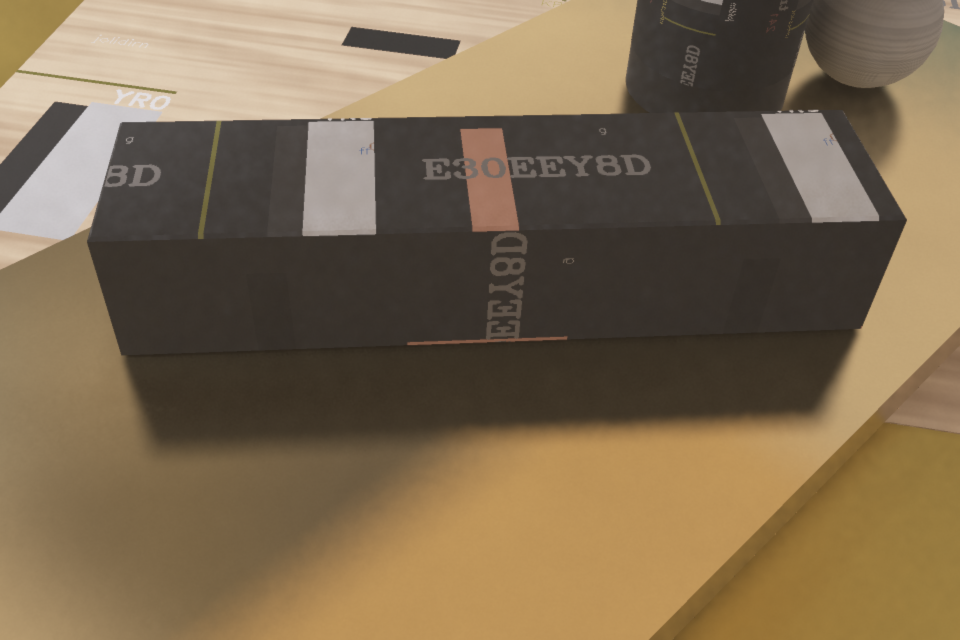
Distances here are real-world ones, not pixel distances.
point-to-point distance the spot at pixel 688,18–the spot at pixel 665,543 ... 164 millimetres
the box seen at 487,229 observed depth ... 233 millimetres
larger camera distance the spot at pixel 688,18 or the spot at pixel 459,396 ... the spot at pixel 688,18
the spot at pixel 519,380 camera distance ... 251 millimetres
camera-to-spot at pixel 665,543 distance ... 220 millimetres
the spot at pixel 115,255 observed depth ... 229 millimetres
